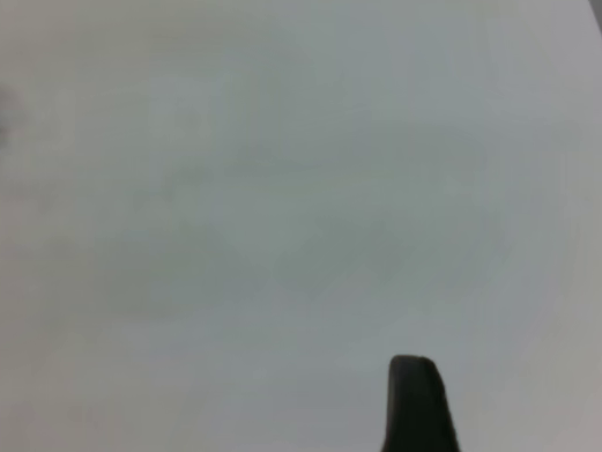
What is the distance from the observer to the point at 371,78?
0.59 m

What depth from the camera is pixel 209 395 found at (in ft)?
1.54

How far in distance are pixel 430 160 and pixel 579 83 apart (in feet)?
0.51

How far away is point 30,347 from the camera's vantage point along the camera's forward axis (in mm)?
479

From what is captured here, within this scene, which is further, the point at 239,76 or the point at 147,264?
the point at 239,76

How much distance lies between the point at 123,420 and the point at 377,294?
193mm

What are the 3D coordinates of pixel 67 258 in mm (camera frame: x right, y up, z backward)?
(-169, -23, -509)

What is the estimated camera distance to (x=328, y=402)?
471 millimetres

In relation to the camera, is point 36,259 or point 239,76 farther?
point 239,76

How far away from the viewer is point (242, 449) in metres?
0.45

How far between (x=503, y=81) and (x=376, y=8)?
5.13 inches

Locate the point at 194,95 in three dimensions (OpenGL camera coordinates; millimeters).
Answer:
(-88, 108, -578)

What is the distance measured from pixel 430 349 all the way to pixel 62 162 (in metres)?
0.31

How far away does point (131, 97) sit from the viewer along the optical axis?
0.57 metres

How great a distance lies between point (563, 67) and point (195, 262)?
0.36m

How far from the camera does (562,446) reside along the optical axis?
46.6 cm

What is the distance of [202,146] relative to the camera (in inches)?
21.93

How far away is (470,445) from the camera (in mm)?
463

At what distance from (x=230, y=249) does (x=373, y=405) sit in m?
0.15

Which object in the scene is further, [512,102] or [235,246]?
[512,102]

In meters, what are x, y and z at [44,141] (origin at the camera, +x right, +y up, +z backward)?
(-0.202, 0.066, -0.552)
